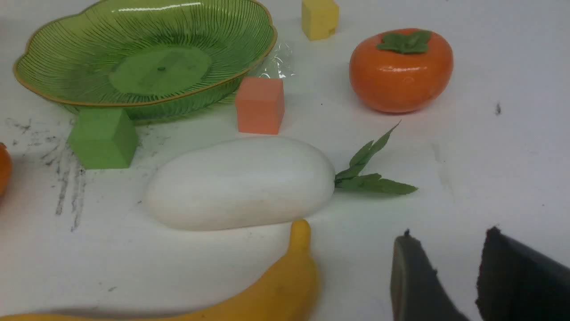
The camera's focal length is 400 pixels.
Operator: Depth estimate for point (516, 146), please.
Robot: approximately 334 millimetres
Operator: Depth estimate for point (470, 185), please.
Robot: approximately 305 millimetres
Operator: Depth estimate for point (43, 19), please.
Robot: approximately 547 millimetres
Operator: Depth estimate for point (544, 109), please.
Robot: approximately 370 millimetres
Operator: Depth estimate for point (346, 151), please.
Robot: approximately 337 millimetres
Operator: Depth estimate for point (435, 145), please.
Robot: approximately 339 millimetres
